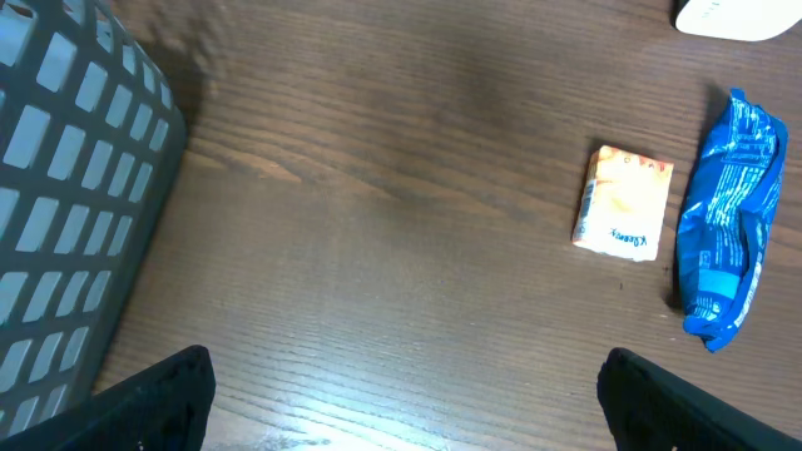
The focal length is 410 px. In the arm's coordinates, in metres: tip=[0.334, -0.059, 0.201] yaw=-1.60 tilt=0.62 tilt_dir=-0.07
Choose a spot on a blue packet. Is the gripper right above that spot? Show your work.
Blue packet: at (736, 182)
Where the gripper would land: (393, 319)
Offset right in the image: about 0.253 m
Offset up in the image: about 0.104 m
Image right, in the arm's axes = (cos(yaw), sin(yaw)) = (cos(-1.60), sin(-1.60)) = (-0.029, -1.000)
Image up, in the arm's axes = (-sin(yaw), cos(yaw)) = (1.000, -0.029)
Move = offset right * image right + offset up * image up = 0.253 * (-0.029, -1.000) + 0.104 * (1.000, -0.029) = (0.097, -0.256) m
Goal = tip + move = (0.334, -0.059) + (0.097, -0.256) = (0.431, -0.315) m
Length of the move = sqrt(0.097^2 + (-0.256)^2) = 0.274 m
Lined up (within 0.02 m)? 0.274 >= 0.02, so no
